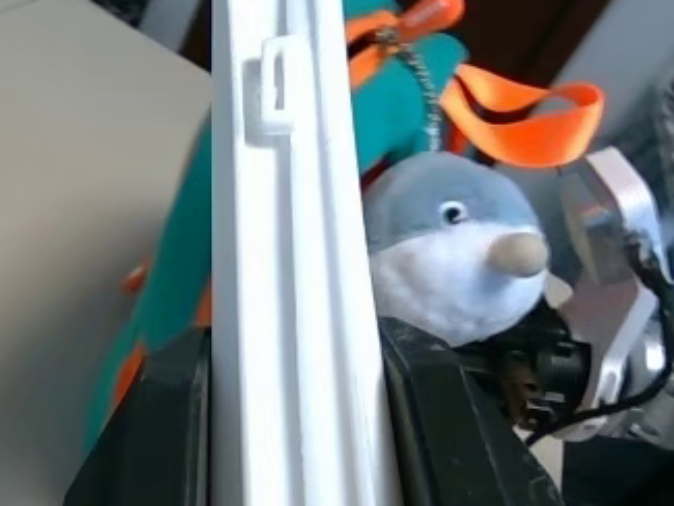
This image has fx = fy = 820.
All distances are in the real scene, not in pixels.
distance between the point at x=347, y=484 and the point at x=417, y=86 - 23.8 cm
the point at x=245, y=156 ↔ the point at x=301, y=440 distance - 4.9 cm
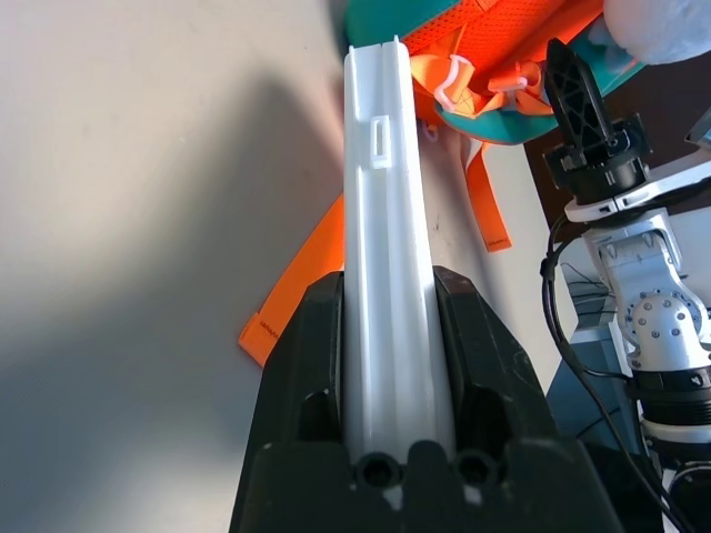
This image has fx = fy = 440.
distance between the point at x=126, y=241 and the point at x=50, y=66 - 6.7 cm
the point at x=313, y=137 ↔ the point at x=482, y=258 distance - 27.8 cm
